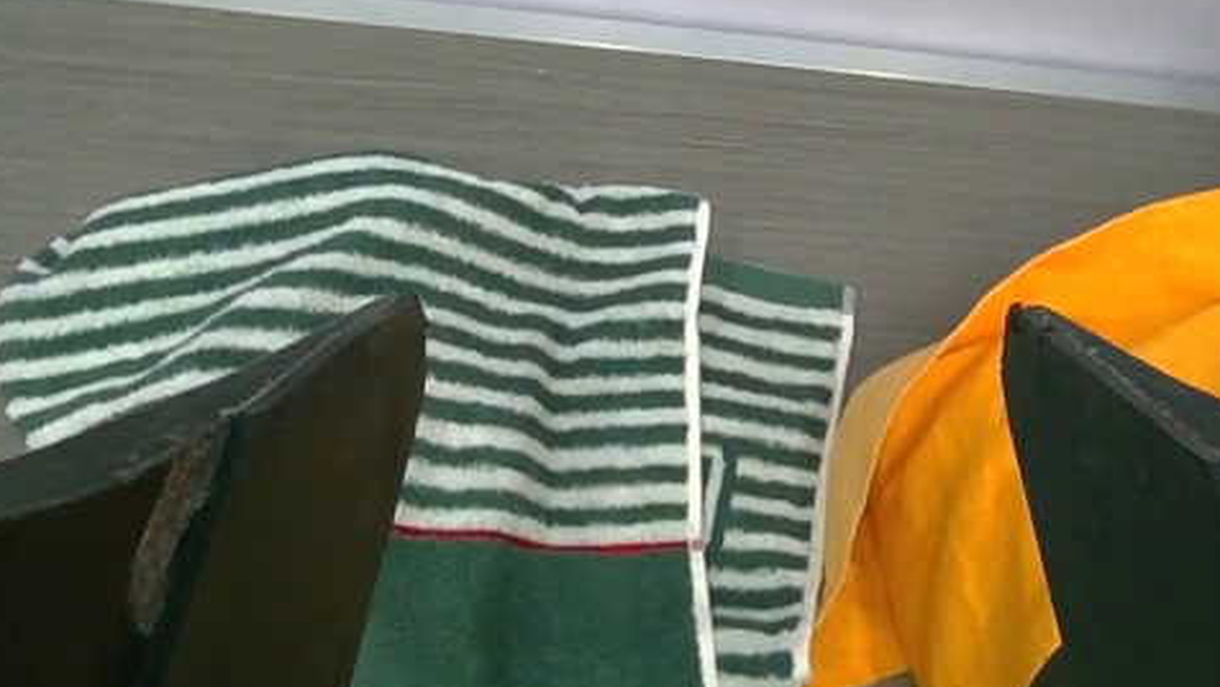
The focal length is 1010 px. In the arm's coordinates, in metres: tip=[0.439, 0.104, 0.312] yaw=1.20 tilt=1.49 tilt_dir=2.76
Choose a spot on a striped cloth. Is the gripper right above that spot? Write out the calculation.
Striped cloth: at (601, 572)
Where the gripper would land: (652, 677)
Offset right in the image ≈ -0.021 m
Offset up in the image ≈ 0.038 m
Image right, in the arm's axes = (cos(yaw), sin(yaw)) = (cos(1.20), sin(1.20)) = (0.362, 0.932)
Image up, in the arm's axes = (-sin(yaw), cos(yaw)) = (-0.932, 0.362)
Move = offset right · image right + offset up · image up = -0.021 · (0.362, 0.932) + 0.038 · (-0.932, 0.362) = (-0.043, -0.006) m
New position = tip + move = (0.439, 0.104) + (-0.043, -0.006) = (0.396, 0.098) m
Distance to move = √((-0.043)² + (-0.006)²) = 0.043 m
Lined up (within 0.02 m)? 0.043 ≥ 0.02, so no
